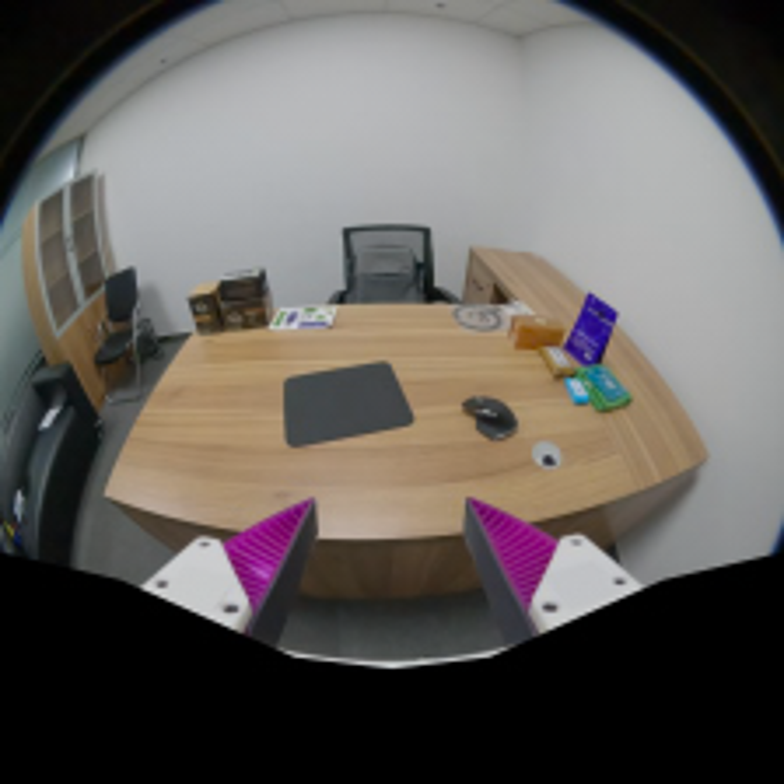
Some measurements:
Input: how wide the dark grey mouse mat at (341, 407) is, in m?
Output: about 0.256 meters
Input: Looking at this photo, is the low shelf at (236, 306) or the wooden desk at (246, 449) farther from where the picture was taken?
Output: the low shelf
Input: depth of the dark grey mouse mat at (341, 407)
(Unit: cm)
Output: about 63.1 centimeters
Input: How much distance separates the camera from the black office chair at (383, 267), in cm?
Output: about 127.8 centimeters
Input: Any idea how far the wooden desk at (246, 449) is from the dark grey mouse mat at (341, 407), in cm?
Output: about 21.4 centimeters
